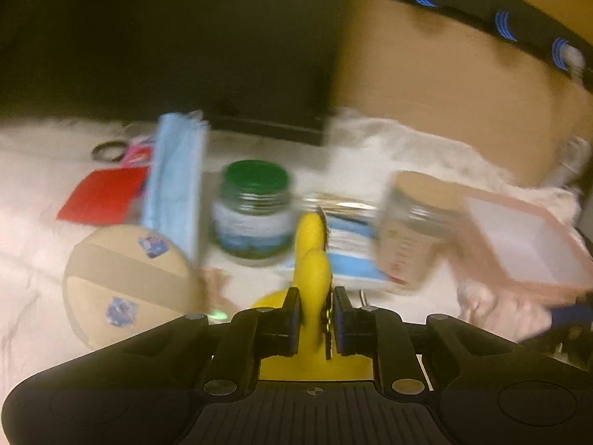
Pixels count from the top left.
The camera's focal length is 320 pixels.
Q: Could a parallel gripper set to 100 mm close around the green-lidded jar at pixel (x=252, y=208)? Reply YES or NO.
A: YES.
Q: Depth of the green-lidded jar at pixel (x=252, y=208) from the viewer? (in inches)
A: 10 in.
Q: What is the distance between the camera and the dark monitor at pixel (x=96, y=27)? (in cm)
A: 28 cm.
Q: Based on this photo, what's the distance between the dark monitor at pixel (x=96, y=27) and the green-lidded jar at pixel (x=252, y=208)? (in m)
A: 0.33 m.
